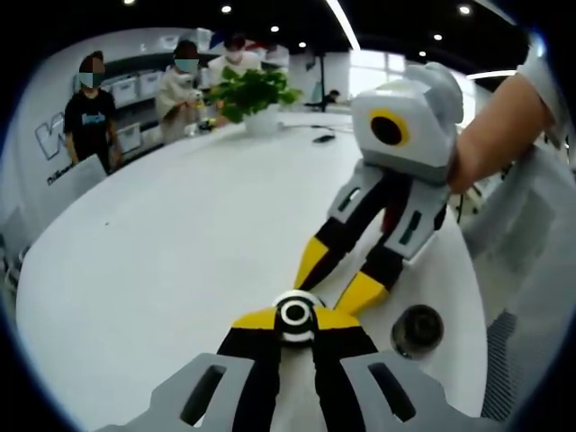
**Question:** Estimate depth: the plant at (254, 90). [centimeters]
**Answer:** 56.7 centimeters

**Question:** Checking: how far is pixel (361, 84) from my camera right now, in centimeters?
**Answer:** 327.8 centimeters

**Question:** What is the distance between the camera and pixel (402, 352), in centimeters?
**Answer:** 9.5 centimeters

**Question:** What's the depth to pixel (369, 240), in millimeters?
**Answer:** 203 millimeters

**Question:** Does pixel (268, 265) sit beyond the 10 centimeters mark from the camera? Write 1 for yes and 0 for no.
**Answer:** 1

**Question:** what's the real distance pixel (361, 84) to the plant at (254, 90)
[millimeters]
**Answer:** 4113 millimeters

